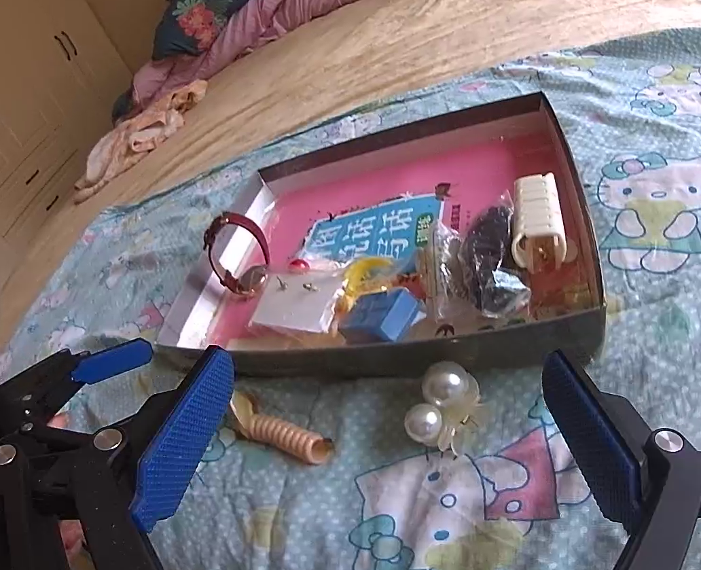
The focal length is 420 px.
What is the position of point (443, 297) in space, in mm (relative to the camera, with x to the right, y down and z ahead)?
(51, 7, 224)

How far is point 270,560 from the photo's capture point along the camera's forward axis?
195 millimetres

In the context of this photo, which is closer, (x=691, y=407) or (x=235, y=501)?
(x=691, y=407)

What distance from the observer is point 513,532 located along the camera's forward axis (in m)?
0.153

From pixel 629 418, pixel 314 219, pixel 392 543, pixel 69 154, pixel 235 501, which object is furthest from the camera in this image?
pixel 69 154

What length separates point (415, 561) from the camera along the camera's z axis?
0.167 m

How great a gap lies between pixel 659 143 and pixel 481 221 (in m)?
0.167

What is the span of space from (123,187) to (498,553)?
3.262 ft

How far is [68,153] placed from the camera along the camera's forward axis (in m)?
2.019

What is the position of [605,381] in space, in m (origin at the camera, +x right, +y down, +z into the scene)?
(0.122, 0.050, 0.173)

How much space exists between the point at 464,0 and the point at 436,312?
0.824 meters

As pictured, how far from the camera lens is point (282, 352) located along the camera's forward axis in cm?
23.2

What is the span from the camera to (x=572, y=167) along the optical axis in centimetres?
22.6

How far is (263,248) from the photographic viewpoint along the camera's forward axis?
32.0 centimetres

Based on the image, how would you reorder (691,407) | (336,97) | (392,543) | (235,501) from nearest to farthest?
(691,407) → (392,543) → (235,501) → (336,97)

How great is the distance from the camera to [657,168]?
0.223 metres

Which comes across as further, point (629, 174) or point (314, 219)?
point (314, 219)

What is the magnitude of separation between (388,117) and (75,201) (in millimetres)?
1105

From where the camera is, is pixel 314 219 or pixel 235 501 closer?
pixel 235 501

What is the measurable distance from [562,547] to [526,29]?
0.633 metres

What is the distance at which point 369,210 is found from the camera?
0.345 meters

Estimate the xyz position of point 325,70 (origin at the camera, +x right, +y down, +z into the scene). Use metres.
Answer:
(-0.054, -0.407, 0.724)

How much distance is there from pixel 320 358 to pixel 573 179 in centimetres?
18.3
